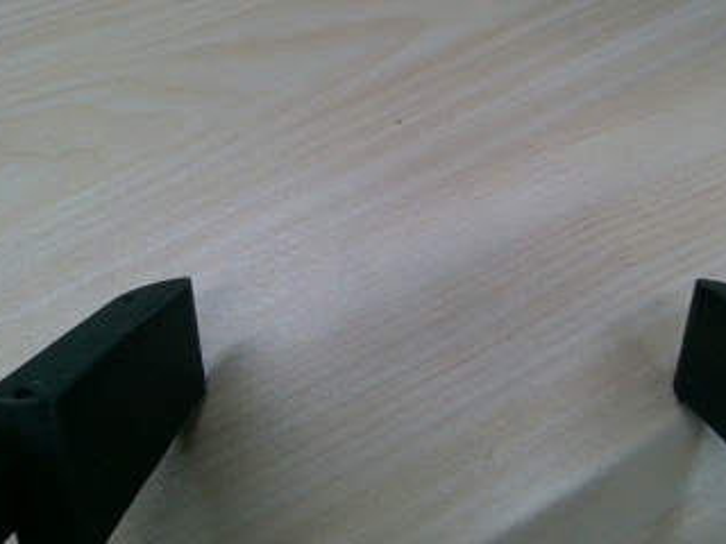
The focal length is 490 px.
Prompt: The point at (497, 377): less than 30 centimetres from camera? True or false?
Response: True

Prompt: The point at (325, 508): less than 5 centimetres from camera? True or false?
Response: False

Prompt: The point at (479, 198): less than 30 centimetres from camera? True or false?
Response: True

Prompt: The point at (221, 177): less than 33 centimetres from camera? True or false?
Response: True

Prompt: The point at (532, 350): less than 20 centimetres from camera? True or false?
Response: True

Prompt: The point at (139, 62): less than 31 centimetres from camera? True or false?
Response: True

